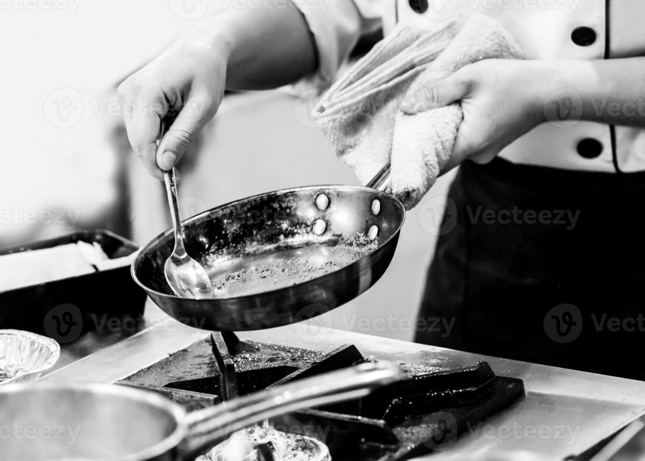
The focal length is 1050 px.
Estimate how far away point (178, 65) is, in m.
0.98
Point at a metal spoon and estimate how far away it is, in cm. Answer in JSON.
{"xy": [179, 259], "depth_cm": 90.9}
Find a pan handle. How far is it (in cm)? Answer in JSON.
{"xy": [284, 403], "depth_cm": 63.2}
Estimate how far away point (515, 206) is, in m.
1.16
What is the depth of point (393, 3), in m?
1.21
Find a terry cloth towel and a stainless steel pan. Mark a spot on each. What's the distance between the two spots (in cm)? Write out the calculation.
Terry cloth towel: at (383, 92), depth ≈ 104.3 cm
Stainless steel pan: at (280, 254), depth ≈ 96.6 cm
Difference in the image plane ≈ 18.8 cm
Depth difference = 104.3 - 96.6 = 7.7 cm
Distance = √(difference in the image plane² + depth difference²) = √(18.8² + 7.7²) = 20.3 cm
